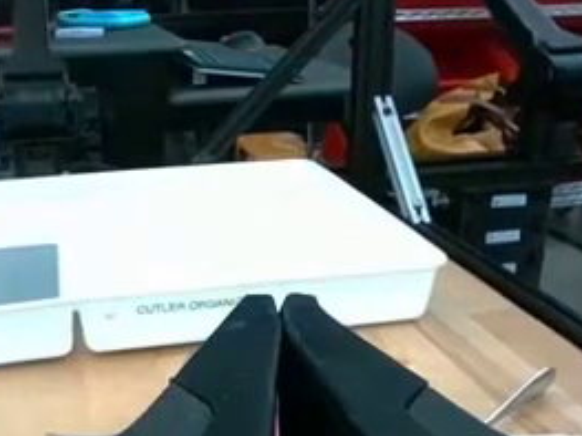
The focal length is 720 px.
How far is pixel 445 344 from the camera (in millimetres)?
503

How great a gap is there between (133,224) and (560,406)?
1.326 ft

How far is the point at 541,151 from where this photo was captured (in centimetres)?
88.3

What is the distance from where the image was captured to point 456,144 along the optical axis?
5.776 ft

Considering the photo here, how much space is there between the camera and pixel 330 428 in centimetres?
7.5

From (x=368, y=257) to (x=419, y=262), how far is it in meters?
0.082

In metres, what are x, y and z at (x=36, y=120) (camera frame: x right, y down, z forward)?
(-0.253, -0.097, 0.684)

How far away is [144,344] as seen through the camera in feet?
1.547

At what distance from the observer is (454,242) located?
0.687 meters

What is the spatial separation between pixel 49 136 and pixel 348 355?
0.677m

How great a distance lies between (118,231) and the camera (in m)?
0.674

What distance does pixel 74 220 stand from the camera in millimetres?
666

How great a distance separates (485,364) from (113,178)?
15.36 inches

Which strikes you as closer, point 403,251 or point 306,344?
point 306,344

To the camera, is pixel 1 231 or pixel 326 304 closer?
pixel 326 304

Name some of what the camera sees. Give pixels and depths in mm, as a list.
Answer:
- tray (162, 255): 633 mm

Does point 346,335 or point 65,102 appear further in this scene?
point 65,102

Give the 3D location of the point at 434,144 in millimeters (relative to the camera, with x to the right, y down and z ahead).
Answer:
(331, -173, 1754)
